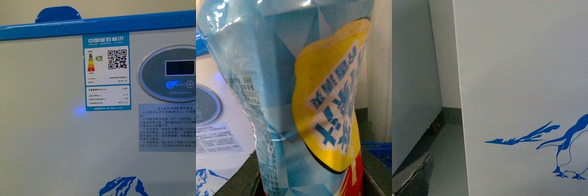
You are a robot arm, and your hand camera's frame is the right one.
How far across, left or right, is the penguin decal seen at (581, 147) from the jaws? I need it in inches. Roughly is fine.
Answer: right: 5 inches
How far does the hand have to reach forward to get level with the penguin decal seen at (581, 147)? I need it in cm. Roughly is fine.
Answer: 16 centimeters
